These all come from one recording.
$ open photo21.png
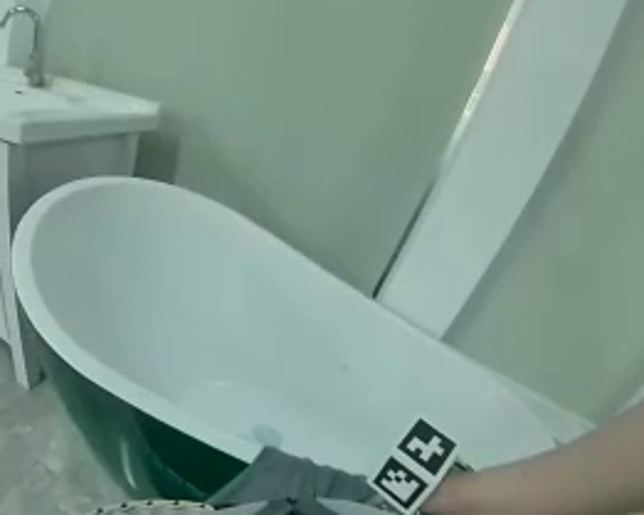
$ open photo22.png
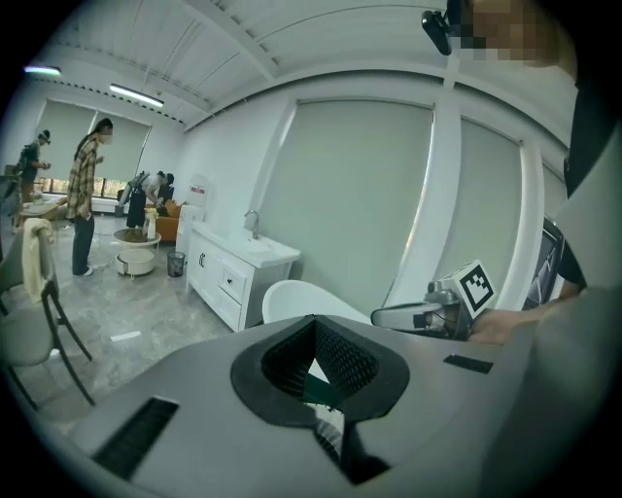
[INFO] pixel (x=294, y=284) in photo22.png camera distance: 103.7 cm
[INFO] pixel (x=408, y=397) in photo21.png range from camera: 103.8 cm
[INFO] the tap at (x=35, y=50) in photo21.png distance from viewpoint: 102.1 cm
